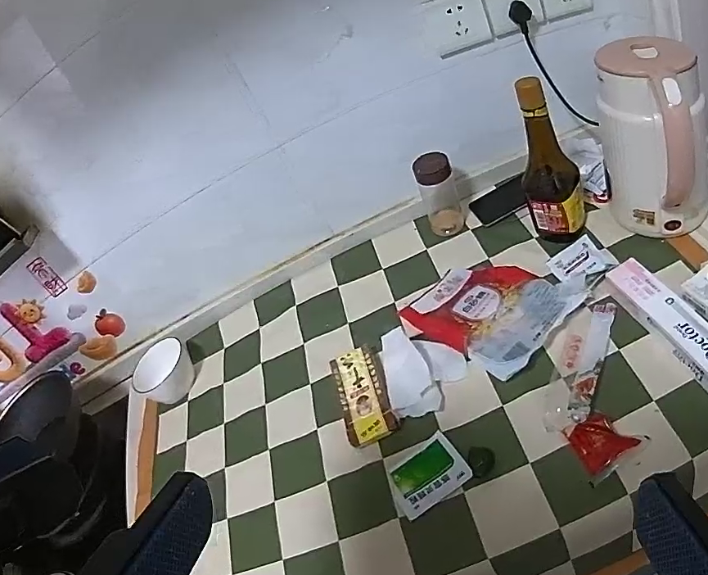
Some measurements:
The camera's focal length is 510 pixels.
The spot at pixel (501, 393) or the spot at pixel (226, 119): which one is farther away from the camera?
the spot at pixel (226, 119)
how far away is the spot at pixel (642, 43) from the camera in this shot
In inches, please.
18.5 inches
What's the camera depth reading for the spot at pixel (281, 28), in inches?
22.7 inches
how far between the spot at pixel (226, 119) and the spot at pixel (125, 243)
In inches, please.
9.7 inches
